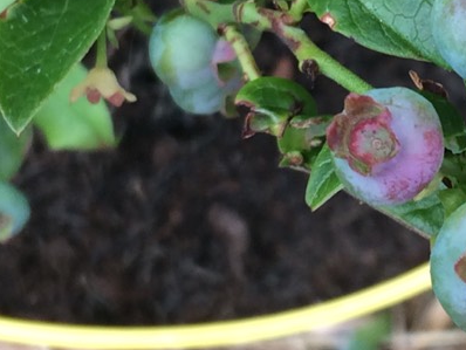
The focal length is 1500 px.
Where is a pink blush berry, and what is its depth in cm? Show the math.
Pixel: (386, 145)
Opposite edges: (381, 205), (392, 88)
Apparent size = √((392 − 381)² + (205 − 88)²) = 118 px
Real size ≈ 1.1 cm
Depth = focal length × real size / apparent size = 1500 × 1.1 / 118 = 14.0 cm
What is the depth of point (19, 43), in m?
0.17
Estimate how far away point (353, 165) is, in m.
0.14
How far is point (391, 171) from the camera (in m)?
0.14
